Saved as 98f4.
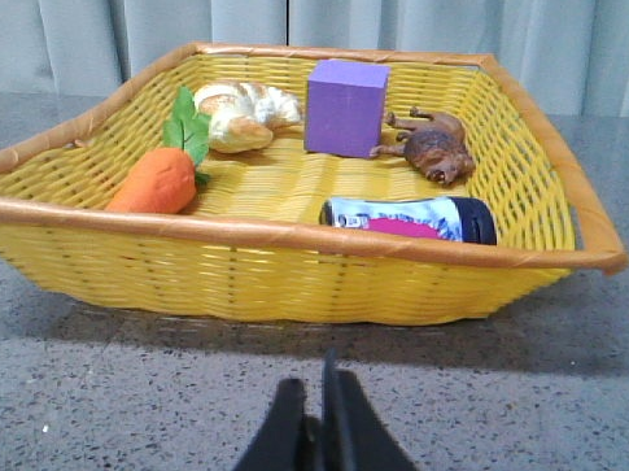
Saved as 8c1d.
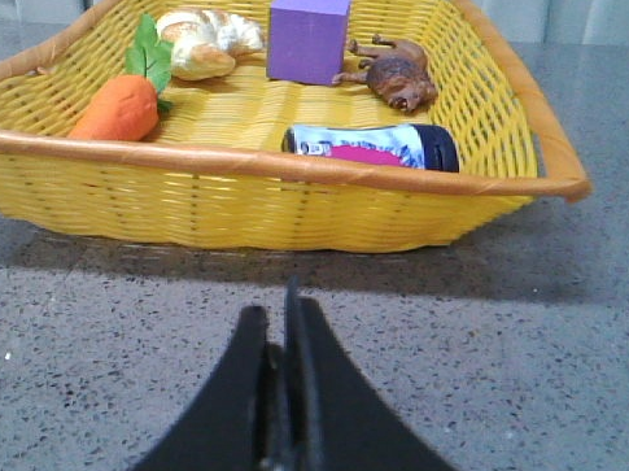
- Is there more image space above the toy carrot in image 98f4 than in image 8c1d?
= yes
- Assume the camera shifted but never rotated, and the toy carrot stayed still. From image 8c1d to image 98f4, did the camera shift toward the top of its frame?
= yes
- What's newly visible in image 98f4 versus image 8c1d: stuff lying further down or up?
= up
